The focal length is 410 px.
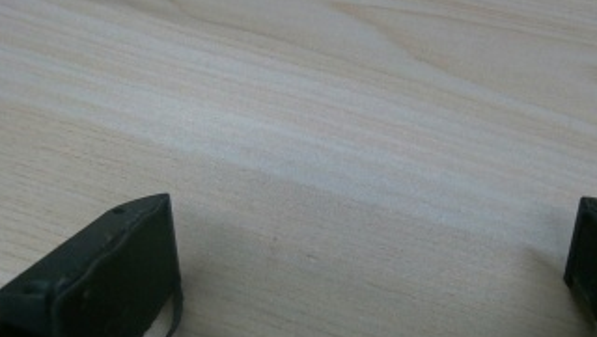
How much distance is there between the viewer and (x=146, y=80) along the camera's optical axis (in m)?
0.133

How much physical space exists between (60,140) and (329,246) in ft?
0.279

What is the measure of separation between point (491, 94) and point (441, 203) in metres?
0.042

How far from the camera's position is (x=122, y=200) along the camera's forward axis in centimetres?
11.4

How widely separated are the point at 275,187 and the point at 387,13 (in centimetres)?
7.6

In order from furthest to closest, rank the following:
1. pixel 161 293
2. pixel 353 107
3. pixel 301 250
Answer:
pixel 353 107, pixel 301 250, pixel 161 293

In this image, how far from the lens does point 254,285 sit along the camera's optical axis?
0.099 meters

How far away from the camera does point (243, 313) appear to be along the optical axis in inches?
3.78

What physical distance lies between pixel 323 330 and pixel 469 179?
56 millimetres

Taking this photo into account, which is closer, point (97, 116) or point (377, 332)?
point (377, 332)

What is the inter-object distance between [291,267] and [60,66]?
10.2 cm

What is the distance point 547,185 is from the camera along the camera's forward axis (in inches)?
4.13

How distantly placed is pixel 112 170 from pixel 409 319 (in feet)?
0.292

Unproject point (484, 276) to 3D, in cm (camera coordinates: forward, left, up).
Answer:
(9.5, -4.6, -2.7)

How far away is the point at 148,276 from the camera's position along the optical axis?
7.4 centimetres

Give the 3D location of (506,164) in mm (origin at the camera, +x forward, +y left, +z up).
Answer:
(109, -58, 1)

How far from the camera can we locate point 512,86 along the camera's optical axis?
0.399 ft

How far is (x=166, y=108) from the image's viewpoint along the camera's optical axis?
0.127m

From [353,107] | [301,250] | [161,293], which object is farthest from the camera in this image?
[353,107]

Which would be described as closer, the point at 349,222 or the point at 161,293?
the point at 161,293

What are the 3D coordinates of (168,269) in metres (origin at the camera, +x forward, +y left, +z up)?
(0.082, 0.025, -0.020)

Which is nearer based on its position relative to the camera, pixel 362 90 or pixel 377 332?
pixel 377 332

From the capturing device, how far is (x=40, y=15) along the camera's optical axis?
0.152m
